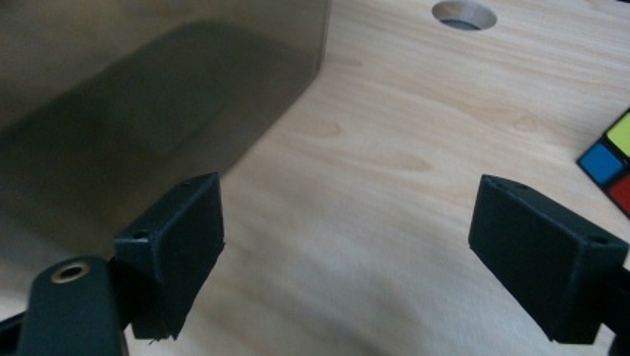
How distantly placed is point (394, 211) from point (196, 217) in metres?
0.096

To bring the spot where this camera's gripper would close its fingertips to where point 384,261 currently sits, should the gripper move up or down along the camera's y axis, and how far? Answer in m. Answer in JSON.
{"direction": "down", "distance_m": 0.028}

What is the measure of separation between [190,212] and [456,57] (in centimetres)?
21.3

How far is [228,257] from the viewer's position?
13.5 cm

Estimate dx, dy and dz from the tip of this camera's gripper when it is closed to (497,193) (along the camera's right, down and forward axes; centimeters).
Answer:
(3.7, -0.3, -3.1)

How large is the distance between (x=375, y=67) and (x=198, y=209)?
0.171 m

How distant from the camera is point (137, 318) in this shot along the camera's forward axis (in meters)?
0.064

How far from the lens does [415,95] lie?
19.6 centimetres

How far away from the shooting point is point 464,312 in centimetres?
12.1

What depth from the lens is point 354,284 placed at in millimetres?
128

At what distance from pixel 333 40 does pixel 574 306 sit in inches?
8.36

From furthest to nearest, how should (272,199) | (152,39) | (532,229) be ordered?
(272,199)
(152,39)
(532,229)

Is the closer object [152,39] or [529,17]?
[152,39]

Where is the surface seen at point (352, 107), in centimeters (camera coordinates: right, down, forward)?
(2.3, -4.1, 19.0)

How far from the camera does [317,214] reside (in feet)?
0.482

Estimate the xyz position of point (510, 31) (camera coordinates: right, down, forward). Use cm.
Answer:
(14.6, -10.9, 23.9)

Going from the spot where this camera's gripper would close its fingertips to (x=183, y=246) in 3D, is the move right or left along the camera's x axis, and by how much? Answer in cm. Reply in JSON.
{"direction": "left", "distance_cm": 3.7}

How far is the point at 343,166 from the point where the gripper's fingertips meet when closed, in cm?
5.3

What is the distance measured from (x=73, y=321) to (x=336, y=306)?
9.2 cm

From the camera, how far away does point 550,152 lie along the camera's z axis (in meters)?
0.168

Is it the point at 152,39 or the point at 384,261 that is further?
the point at 384,261

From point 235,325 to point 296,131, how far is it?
0.333 feet

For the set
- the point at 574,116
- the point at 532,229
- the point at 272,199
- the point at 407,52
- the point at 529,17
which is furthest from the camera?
the point at 529,17

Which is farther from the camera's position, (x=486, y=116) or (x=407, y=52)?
(x=407, y=52)

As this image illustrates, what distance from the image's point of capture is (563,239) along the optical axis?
6.4 centimetres

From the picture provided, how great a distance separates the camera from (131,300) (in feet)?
0.205

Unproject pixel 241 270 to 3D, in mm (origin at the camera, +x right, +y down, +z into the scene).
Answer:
(-30, 38, 131)
